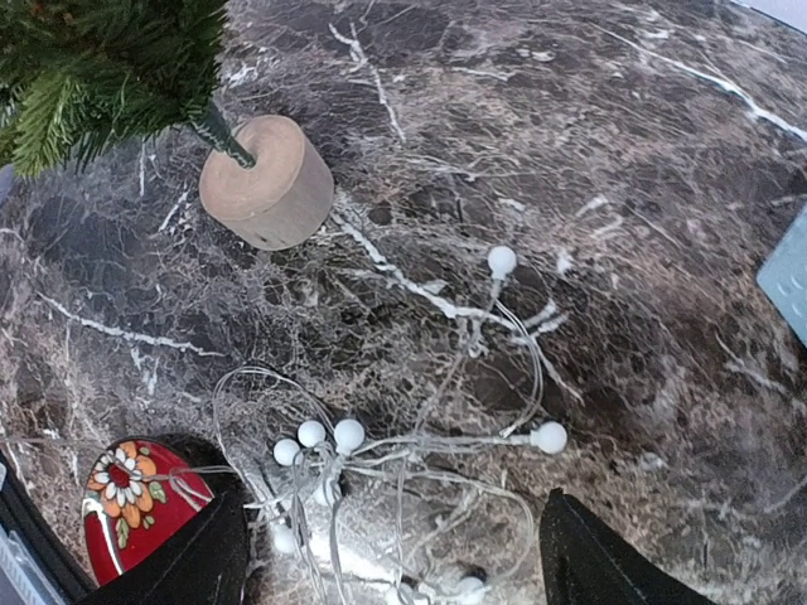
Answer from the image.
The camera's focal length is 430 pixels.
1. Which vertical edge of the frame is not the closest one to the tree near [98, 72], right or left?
right
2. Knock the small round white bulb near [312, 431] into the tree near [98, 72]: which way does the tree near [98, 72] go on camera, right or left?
left
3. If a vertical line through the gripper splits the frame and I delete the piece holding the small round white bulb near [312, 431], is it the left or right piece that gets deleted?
left
